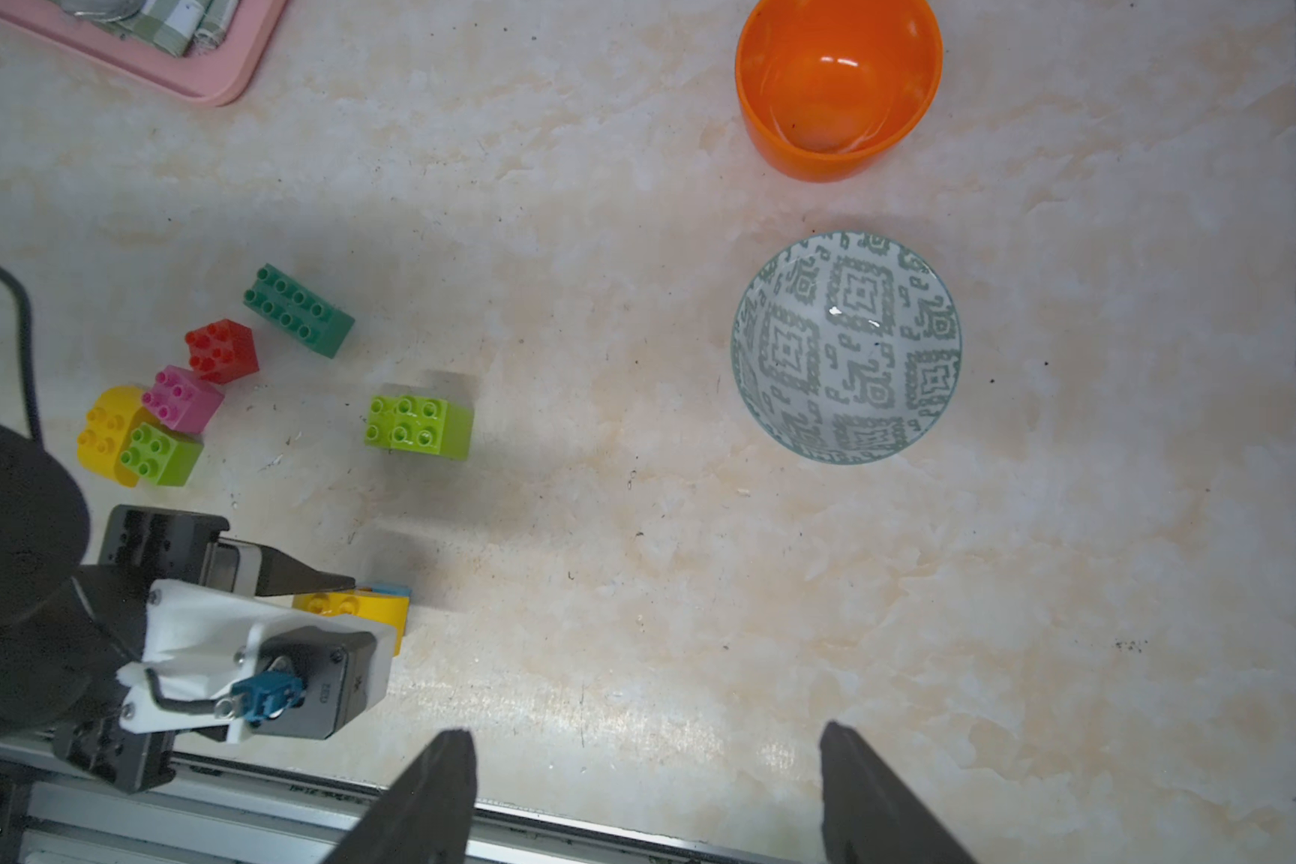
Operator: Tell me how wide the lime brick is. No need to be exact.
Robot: about 32 mm
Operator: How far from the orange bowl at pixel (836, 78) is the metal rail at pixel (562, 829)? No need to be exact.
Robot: about 461 mm
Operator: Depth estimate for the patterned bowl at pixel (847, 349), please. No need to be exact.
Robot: about 298 mm
